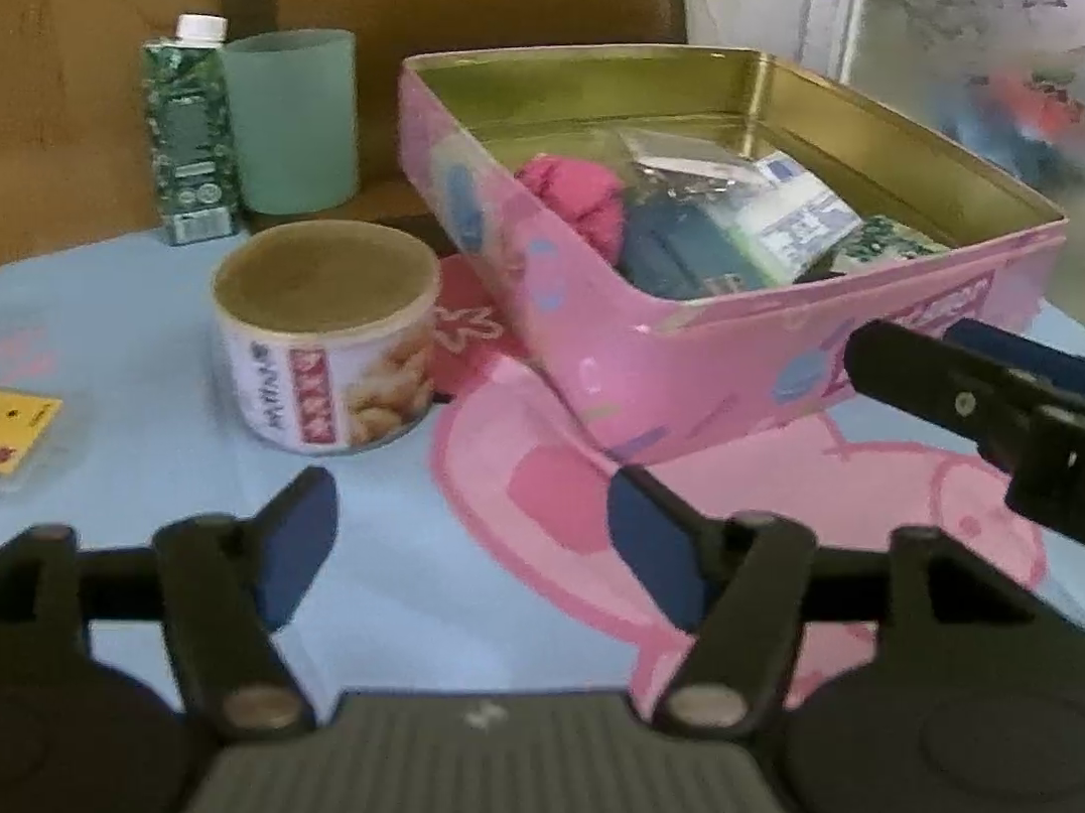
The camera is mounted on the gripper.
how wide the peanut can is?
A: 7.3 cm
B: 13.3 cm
A: 7.3 cm
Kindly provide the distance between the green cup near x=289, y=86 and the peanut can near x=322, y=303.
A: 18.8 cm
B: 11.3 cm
A: 18.8 cm
